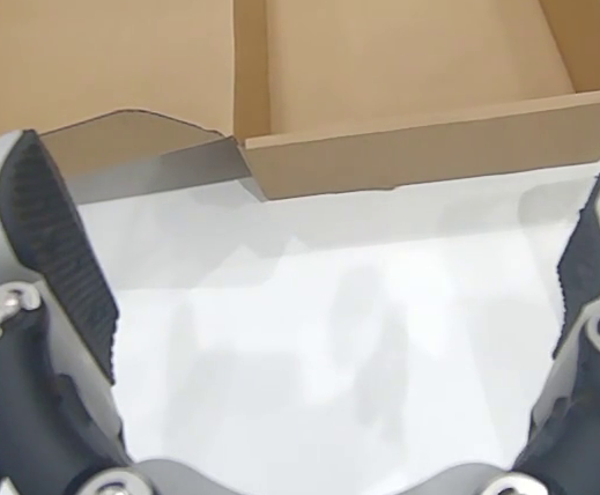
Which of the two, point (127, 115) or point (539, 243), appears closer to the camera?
point (127, 115)

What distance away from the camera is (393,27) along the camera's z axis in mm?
383

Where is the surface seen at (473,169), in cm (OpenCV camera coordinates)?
(10.1, -4.5, 32.3)

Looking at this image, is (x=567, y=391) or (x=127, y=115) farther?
(x=127, y=115)

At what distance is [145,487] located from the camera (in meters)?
0.067

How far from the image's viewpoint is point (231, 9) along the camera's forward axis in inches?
12.58

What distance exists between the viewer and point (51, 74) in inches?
13.71

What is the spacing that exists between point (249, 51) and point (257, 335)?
0.564 ft

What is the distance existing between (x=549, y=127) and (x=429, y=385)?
0.482 ft

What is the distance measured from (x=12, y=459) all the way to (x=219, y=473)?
0.232 m

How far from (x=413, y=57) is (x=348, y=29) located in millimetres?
53

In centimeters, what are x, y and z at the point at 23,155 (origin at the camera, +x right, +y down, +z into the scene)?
(-5.4, -1.7, 10.4)

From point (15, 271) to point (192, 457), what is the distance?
226mm

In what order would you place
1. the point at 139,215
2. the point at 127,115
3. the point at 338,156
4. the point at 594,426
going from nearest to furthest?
the point at 594,426 → the point at 127,115 → the point at 338,156 → the point at 139,215

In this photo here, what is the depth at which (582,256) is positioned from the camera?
0.107m

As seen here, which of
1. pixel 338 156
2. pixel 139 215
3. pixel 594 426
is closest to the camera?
pixel 594 426

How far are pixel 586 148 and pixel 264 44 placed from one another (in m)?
0.220

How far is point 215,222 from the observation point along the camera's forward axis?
1.109 ft

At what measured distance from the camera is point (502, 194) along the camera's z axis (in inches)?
12.87

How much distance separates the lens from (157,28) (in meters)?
0.333

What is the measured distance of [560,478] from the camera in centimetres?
7.3

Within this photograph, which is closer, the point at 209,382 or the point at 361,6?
the point at 209,382

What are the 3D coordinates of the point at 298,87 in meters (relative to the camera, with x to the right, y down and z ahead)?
(0.000, -0.110, 0.374)
